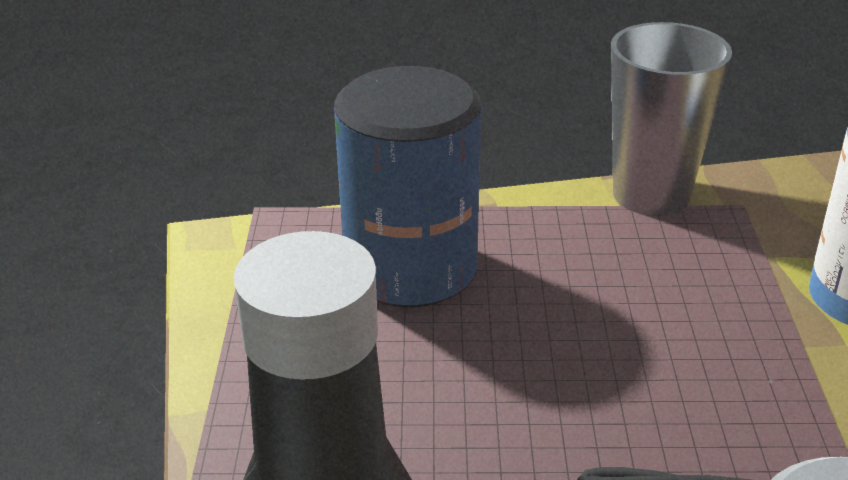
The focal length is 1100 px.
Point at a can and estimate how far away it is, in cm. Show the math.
Location: (411, 180)
Edge pixels: (407, 66), (407, 306)
Size in pixels = 306 - 66 = 240 px
Physical size ≈ 12.6 cm
Depth = focal length × physical size / size in pixels = 1100 × 12.6 / 240 = 57.8 cm
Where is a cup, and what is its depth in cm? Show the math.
Location: (662, 111)
Edge pixels: (671, 23), (671, 213)
Size in pixels = 213 - 23 = 190 px
Physical size ≈ 11.2 cm
Depth = focal length × physical size / size in pixels = 1100 × 11.2 / 190 = 64.8 cm
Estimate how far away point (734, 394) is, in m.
0.532
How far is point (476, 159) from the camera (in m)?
0.558
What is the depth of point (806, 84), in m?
2.335
